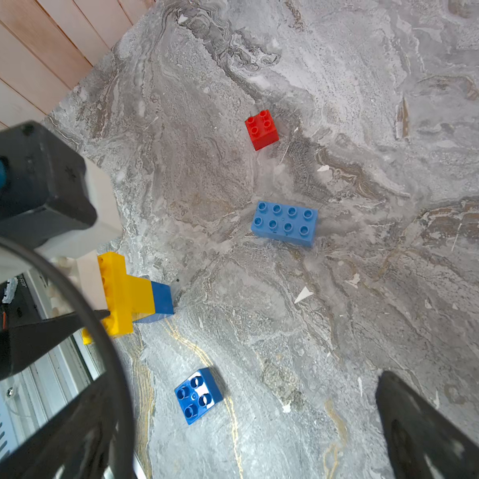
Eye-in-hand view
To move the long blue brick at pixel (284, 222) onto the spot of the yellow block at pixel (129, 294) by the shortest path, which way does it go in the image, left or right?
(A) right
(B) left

(B) left

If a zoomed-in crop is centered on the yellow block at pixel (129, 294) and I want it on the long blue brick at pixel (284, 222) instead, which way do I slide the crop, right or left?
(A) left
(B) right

(B) right

